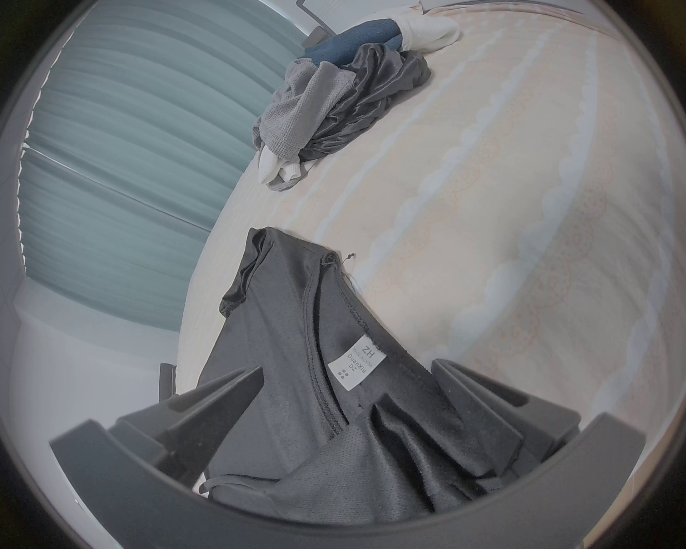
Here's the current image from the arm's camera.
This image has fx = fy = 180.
**Question:** Estimate how far from the lens pixel column 292, row 242 is. Use mm. Leave out the unit.
**Answer:** 193

**Question:** what is distance of pixel column 384, row 427 to the camera
Use mm. Leave out the unit.
**Answer:** 79

**Question:** Find the distance between pixel column 305, row 214 and the camera. Use mm. Leave out the unit.
**Answer:** 222

